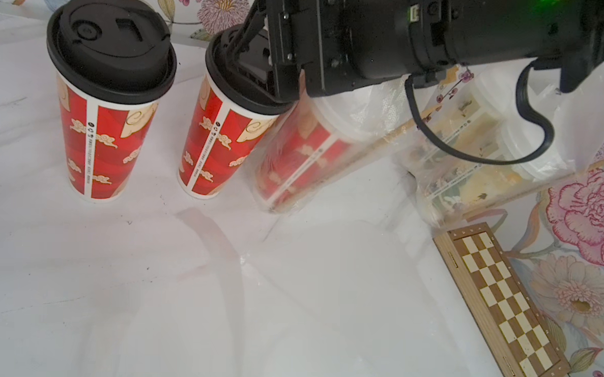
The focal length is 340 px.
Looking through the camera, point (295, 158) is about 368mm away.
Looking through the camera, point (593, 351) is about 641mm away.
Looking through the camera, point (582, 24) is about 162mm away.
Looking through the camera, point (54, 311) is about 264mm away.
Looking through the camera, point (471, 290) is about 582mm away.
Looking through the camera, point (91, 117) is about 228mm away.
